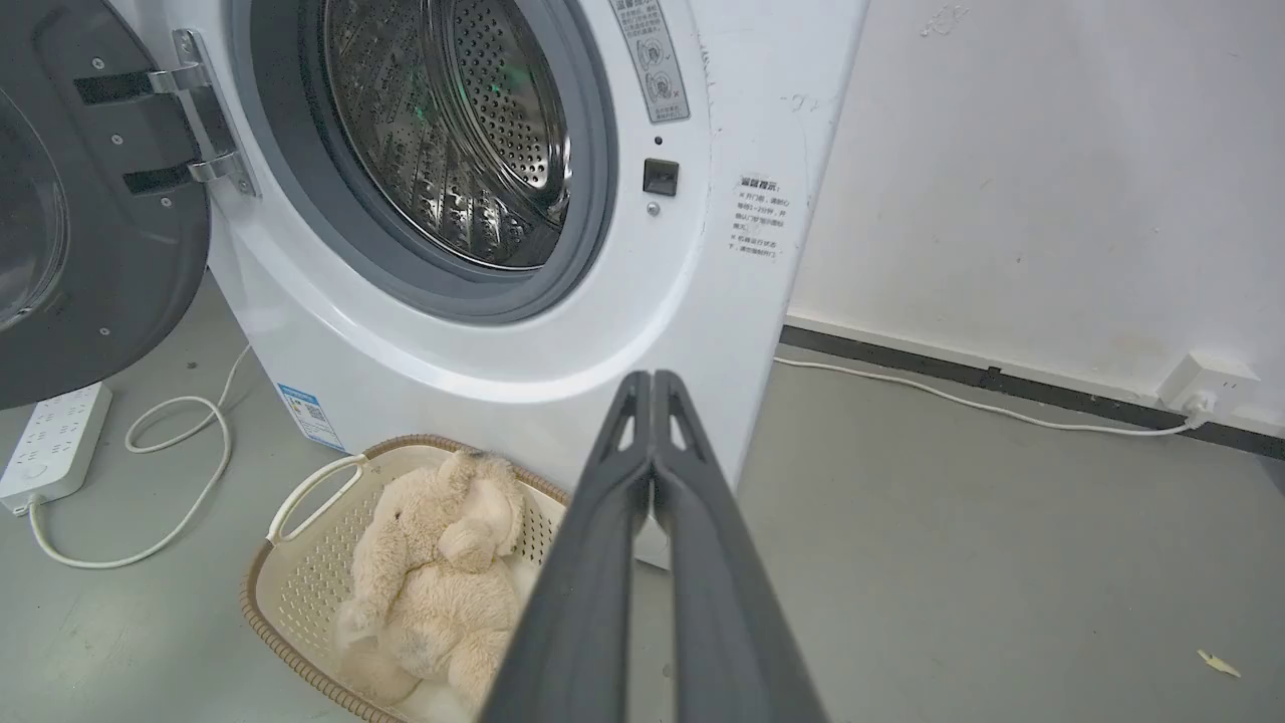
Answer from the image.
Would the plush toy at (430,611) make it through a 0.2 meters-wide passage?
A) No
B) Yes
B) Yes
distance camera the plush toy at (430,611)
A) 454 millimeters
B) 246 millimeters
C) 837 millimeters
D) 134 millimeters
A) 454 millimeters
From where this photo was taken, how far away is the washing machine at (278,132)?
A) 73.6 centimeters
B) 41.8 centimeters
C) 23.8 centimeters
B) 41.8 centimeters
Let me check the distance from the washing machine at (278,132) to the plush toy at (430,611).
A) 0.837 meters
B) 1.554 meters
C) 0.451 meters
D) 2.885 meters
C) 0.451 meters
